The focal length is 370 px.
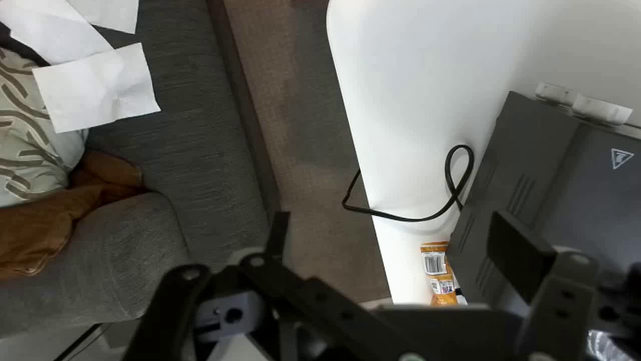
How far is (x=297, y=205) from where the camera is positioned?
4.530ft

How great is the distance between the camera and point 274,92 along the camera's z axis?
127.1cm

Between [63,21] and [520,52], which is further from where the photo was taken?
[63,21]

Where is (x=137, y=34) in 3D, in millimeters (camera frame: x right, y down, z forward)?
(-409, -327, 813)

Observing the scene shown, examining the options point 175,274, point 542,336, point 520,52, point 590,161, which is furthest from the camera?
point 520,52

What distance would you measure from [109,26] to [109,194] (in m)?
0.38

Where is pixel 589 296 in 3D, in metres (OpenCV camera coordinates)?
(0.066, 0.028, 0.091)

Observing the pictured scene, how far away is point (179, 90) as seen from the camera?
2.772 feet

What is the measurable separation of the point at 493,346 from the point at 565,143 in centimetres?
27.3

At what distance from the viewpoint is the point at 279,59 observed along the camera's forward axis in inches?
48.75

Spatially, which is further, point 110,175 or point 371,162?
point 110,175

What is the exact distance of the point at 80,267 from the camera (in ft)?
2.46

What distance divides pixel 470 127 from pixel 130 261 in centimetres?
70.7

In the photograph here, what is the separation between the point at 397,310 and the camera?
0.10 metres

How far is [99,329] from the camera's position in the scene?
4.369 ft

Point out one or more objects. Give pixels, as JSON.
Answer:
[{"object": "black cord", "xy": [410, 218]}]

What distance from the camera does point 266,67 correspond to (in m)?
1.25

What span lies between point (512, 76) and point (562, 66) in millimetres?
56
